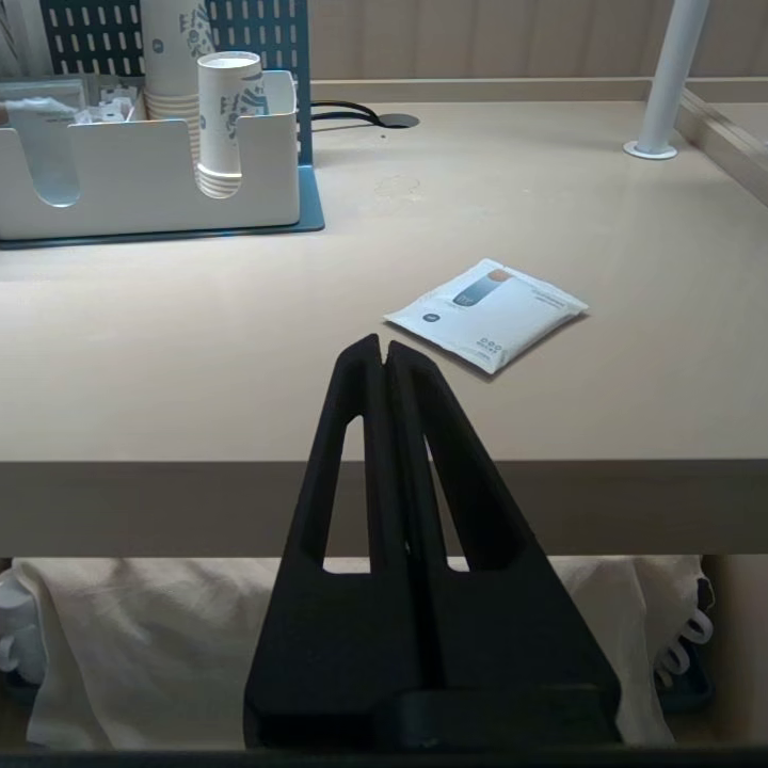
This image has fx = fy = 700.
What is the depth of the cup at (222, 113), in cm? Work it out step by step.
True span ≈ 5.5 cm
Edges: (199, 114), (265, 112)
Apparent span = √((265 - 199)² + (114 - 112)²) = 66 px
Distance = focal length × true span / apparent span = 700 × 5.5 / 66 = 58.3 cm
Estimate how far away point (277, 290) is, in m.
0.56
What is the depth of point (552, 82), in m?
0.92
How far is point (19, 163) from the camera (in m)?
0.58
